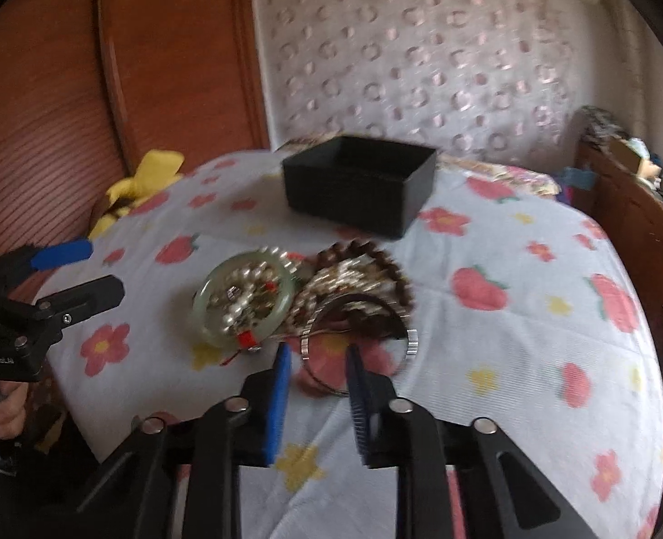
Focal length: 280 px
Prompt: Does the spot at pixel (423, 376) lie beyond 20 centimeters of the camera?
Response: no

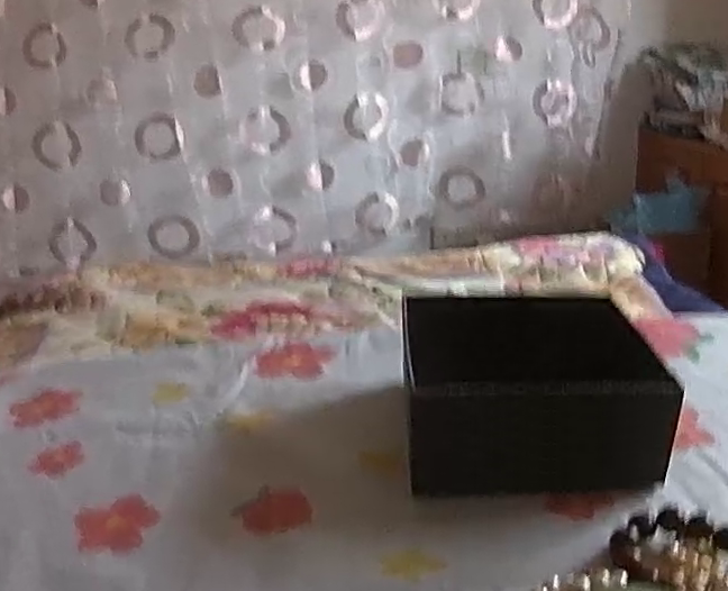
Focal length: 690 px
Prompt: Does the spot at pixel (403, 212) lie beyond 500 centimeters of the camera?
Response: no

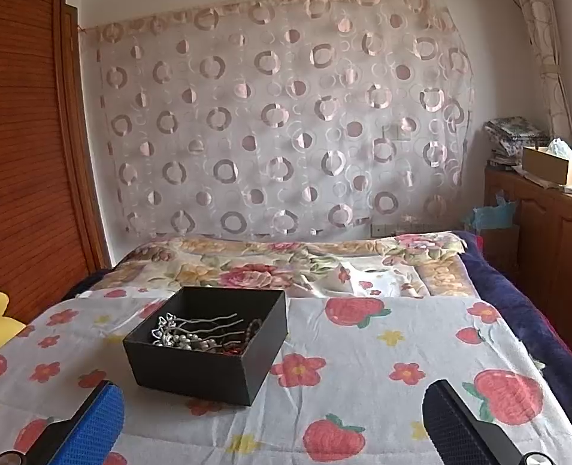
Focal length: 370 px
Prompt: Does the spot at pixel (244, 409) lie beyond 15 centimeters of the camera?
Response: yes

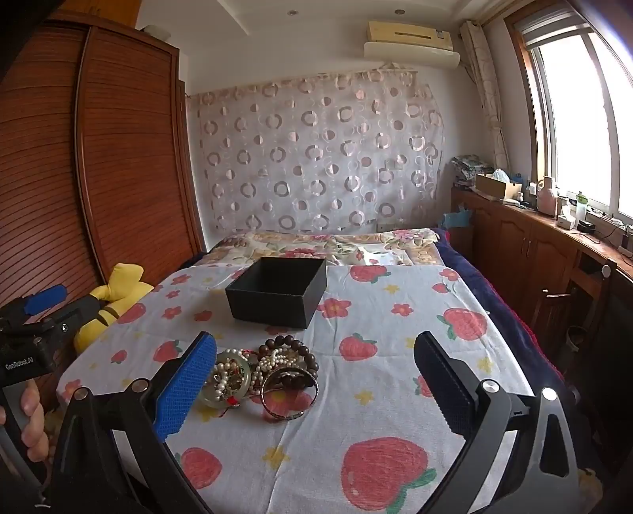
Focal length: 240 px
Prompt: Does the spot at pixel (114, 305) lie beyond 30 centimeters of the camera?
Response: yes

